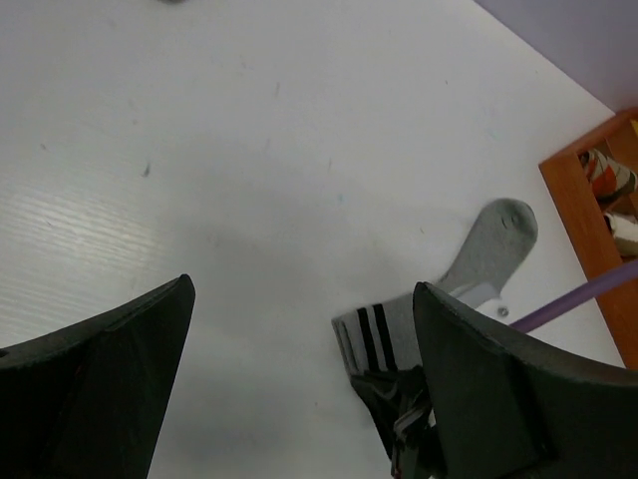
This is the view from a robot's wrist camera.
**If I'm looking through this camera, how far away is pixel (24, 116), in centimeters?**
27.5 cm

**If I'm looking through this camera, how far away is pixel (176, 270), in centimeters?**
30.7 cm

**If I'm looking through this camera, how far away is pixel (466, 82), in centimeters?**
48.4 cm

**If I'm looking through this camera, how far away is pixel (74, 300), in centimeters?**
27.4 cm

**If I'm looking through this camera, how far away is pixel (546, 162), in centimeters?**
51.9 cm

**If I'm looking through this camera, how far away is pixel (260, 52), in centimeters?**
36.5 cm

